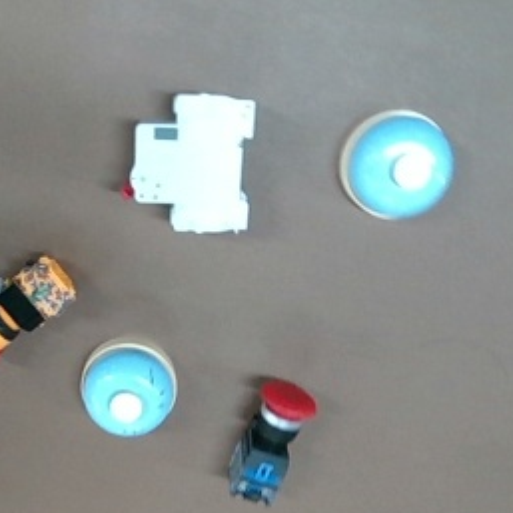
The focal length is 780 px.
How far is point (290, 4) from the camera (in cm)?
44.2
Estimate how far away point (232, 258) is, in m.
0.494
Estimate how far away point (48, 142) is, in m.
0.471
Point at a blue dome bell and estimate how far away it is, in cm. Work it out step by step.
Location: (130, 388)
Opposite edges: (80, 389), (176, 389)
Size in the image = 176 - 80 = 96 px
True size: about 6.1 cm
Depth = focal length * true size / size in the image = 780 * 6.1 / 96 = 49.6 cm
